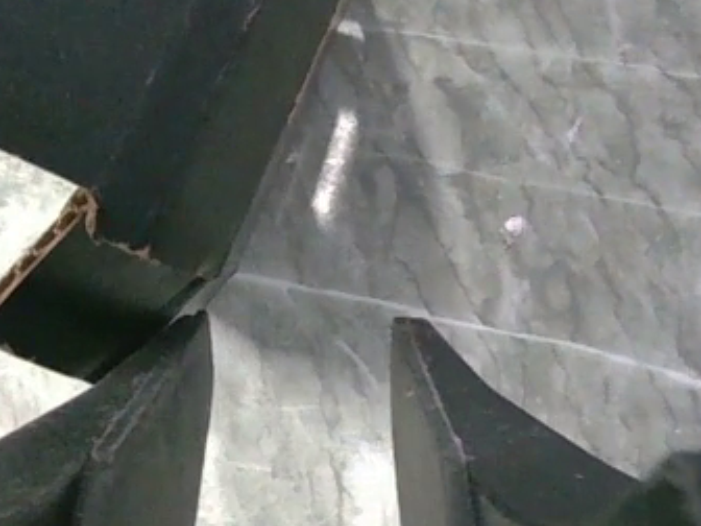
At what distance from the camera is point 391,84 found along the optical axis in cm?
25.6

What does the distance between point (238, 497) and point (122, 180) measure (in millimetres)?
169

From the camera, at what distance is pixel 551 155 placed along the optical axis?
0.782 feet

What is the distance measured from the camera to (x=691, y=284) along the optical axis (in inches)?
8.81

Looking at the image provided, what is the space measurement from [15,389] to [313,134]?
13.2 cm

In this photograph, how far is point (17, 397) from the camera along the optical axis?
29.9 centimetres

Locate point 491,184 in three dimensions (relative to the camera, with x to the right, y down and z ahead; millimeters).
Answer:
(38, -21, 244)

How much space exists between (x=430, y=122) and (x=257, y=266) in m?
0.07

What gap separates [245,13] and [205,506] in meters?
0.19

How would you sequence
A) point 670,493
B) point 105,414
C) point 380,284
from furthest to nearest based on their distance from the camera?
point 380,284
point 105,414
point 670,493

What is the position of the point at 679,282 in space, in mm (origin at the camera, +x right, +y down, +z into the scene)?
(81, 5, 225)

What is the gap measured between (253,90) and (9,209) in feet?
0.68

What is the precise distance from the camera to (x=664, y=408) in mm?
224

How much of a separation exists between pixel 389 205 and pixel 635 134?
68mm

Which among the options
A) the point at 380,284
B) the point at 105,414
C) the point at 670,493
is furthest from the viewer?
the point at 380,284

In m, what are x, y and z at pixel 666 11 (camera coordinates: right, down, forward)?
(0.080, -0.064, 0.229)

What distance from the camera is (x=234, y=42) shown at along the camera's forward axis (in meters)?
0.12

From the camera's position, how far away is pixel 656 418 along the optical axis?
22.5 centimetres

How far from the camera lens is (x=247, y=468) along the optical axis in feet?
0.87

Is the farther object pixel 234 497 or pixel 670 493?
pixel 234 497

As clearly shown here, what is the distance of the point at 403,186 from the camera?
0.25 m
